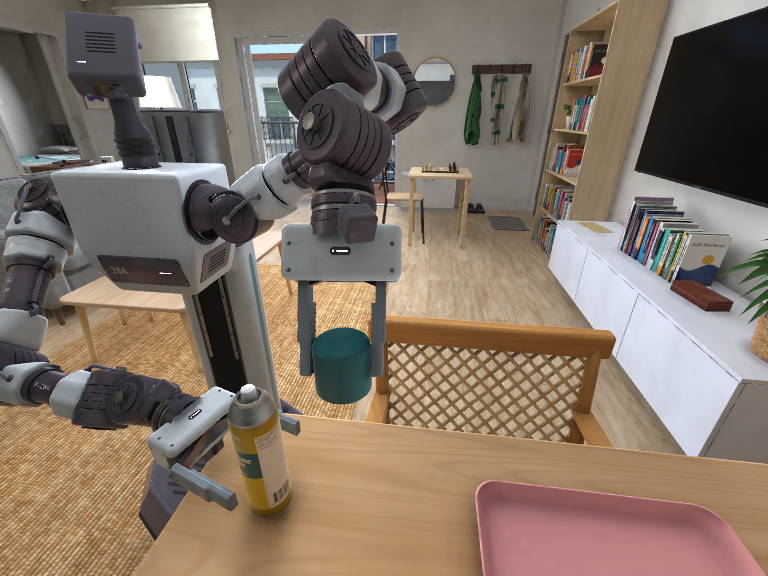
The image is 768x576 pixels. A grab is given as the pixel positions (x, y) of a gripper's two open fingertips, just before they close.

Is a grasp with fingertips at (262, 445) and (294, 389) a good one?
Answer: No

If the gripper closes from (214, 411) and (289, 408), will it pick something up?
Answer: Yes

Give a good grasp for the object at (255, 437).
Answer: [[219, 412], [280, 416]]

